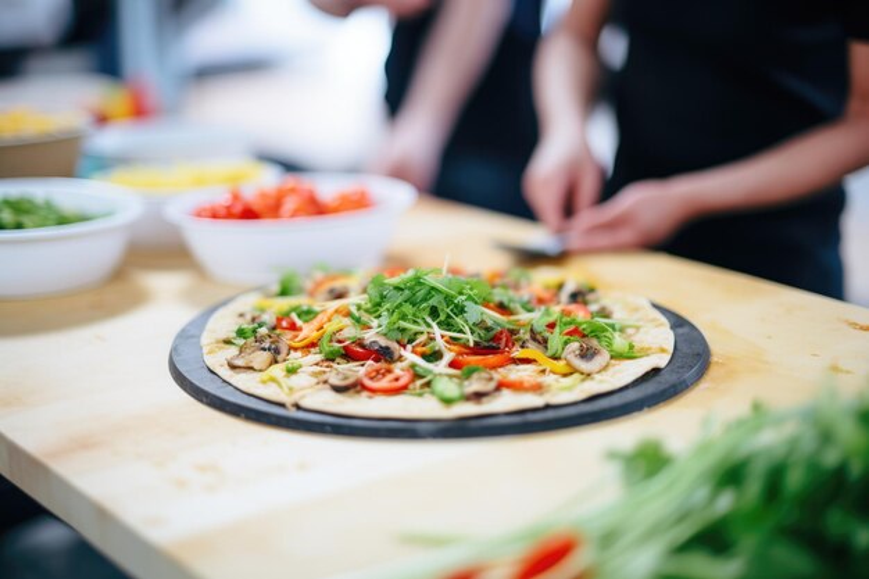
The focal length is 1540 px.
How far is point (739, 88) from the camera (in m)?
1.370
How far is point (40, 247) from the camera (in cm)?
120.9
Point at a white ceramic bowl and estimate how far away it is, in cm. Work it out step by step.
Pixel: (296, 235)
Endpoints: (190, 249), (412, 202)
Span in the image = √((412 − 190)² + (249 − 202)²) = 227 px
True span ≈ 18.6 cm
Distance from the camera = focal length × true span ÷ span in the image = 1540 × 18.6 ÷ 227 = 126.2 cm
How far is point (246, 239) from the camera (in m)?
1.242
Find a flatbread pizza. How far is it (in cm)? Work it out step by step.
Pixel: (435, 340)
Endpoints: (201, 345), (672, 340)
Span in the image = √((672 − 201)² + (345 − 340)²) = 471 px
True span ≈ 31.9 cm
Distance from the camera = focal length × true span ÷ span in the image = 1540 × 31.9 ÷ 471 = 104.3 cm
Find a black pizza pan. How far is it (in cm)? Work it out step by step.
Pixel: (444, 429)
Endpoints: (186, 392), (698, 379)
Span in the image = √((698 − 186)² + (392 − 379)²) = 512 px
True span ≈ 32.7 cm
Distance from the camera = focal length × true span ÷ span in the image = 1540 × 32.7 ÷ 512 = 98.4 cm
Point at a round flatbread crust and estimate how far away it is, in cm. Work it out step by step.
Pixel: (435, 407)
Endpoints: (222, 378), (668, 361)
Span in the image = √((668 − 222)² + (378 − 361)²) = 446 px
True span ≈ 29.0 cm
Distance from the camera = focal length × true span ÷ span in the image = 1540 × 29.0 ÷ 446 = 100.1 cm
